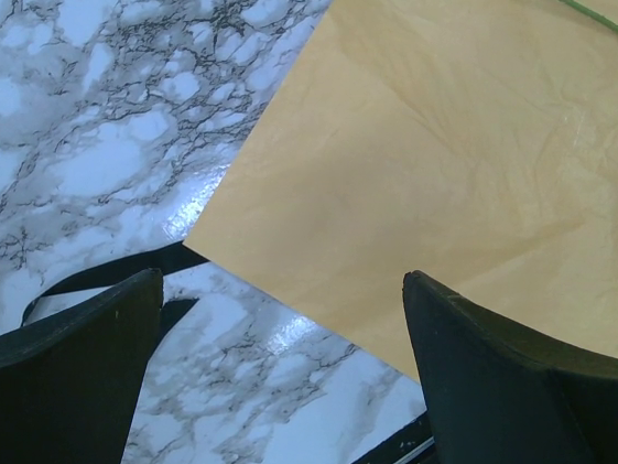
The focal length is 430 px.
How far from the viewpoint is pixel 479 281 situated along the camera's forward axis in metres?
0.38

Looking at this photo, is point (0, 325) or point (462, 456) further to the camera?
point (0, 325)

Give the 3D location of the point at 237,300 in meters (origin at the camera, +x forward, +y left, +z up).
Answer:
(0.378, 0.063, -0.060)

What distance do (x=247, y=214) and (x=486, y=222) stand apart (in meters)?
0.21

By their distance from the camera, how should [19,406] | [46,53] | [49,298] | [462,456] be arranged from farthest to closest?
[49,298] → [46,53] → [462,456] → [19,406]

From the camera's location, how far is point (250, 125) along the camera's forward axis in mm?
358

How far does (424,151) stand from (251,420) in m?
0.28

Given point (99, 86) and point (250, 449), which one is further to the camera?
point (250, 449)

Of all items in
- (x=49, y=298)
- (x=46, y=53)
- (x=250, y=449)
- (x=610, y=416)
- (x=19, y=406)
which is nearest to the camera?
(x=610, y=416)

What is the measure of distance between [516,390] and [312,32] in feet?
1.10

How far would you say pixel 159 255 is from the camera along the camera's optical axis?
0.37 meters

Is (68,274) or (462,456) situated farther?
(68,274)

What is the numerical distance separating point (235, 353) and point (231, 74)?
24.1 cm

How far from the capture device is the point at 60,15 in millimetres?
339

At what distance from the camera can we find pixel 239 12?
34.6 centimetres

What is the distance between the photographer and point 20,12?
0.34 meters

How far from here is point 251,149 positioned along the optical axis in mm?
358

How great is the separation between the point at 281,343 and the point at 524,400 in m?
0.33

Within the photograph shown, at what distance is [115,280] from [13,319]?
0.10m

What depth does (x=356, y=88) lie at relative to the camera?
1.171 feet

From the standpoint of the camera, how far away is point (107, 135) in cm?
35.4

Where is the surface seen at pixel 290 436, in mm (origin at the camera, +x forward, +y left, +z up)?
(399, 17, -189)

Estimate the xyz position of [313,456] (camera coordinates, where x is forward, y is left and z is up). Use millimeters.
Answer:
(403, -4, -210)
